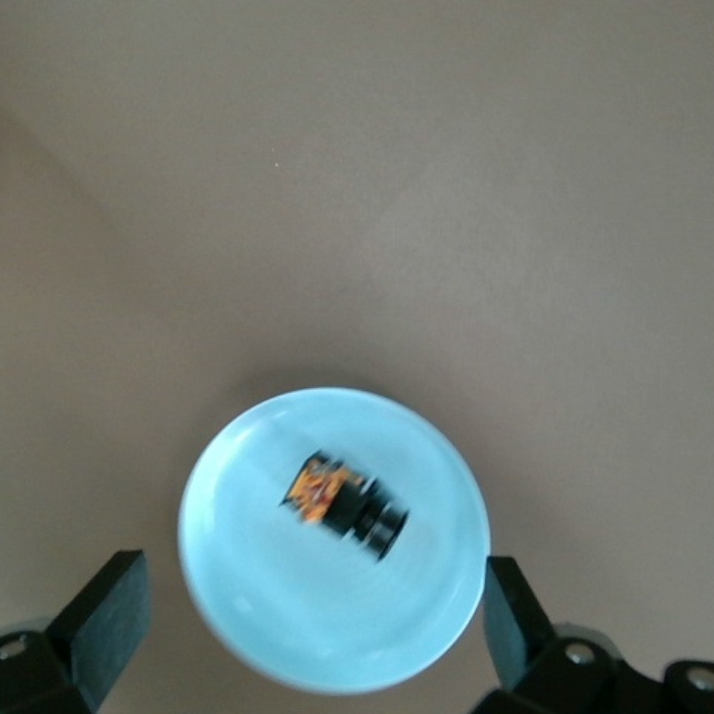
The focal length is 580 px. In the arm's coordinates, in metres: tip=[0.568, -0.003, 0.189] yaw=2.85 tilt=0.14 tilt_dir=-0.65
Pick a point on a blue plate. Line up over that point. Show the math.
Blue plate: at (327, 618)
Spot straight below the gripper: (378, 440)
Gap right in the image ≈ -0.033 m
Gap up in the image ≈ -0.113 m
Image right, in the arm's axes = (cos(yaw), sin(yaw)) = (cos(2.85), sin(2.85)) = (-0.958, 0.287)
Image up, in the arm's axes = (-sin(yaw), cos(yaw)) = (-0.287, -0.958)
Move = gap right × image right + gap up × image up = -0.033 × (-0.958, 0.287) + (-0.113) × (-0.287, -0.958) = (0.064, 0.099) m
New position = tip + move = (0.568, -0.003) + (0.064, 0.099) = (0.632, 0.096) m
Length of the move = √(0.064² + 0.099²) = 0.118 m
Lined up to begin with (within 0.02 m)? 0.118 ≥ 0.02, so no
